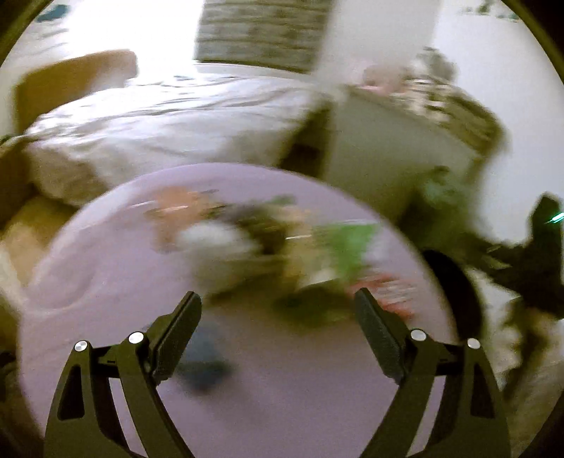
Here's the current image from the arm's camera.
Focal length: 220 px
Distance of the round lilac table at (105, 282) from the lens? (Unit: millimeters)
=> 181 mm or so.
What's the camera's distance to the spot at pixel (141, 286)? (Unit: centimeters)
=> About 19.4 cm from the camera.
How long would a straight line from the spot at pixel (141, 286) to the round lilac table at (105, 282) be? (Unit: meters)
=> Looks like 0.047 m.
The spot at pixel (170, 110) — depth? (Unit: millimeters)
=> Somewhere near 1007 mm.
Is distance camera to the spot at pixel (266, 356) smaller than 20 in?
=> yes
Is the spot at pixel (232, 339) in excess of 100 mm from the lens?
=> yes
